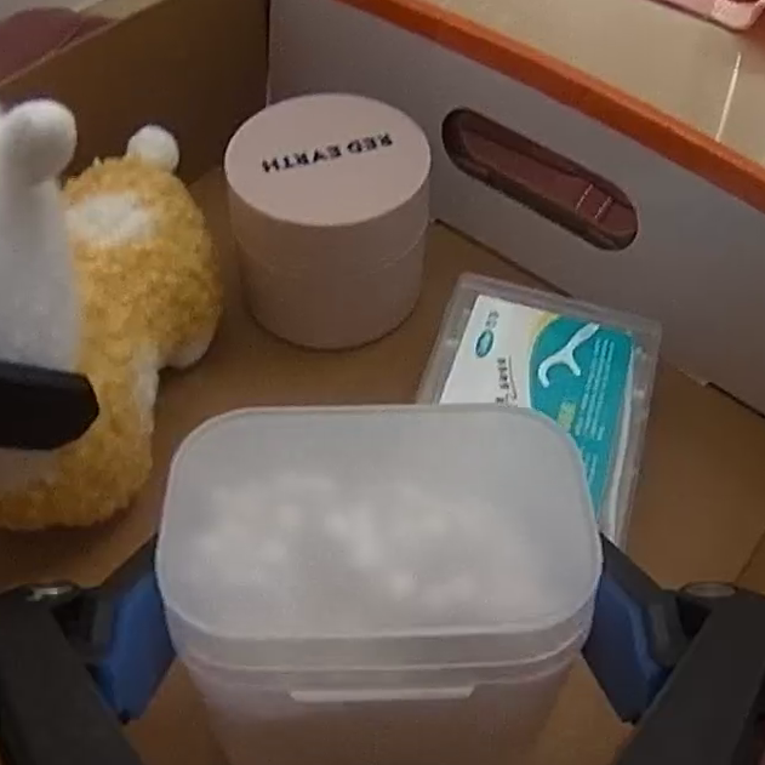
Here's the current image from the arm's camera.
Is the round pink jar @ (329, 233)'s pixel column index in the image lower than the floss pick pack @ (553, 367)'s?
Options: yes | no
yes
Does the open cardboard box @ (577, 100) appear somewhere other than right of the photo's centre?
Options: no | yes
no
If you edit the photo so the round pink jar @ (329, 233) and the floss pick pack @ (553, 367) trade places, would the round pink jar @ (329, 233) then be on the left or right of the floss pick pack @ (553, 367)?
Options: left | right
right
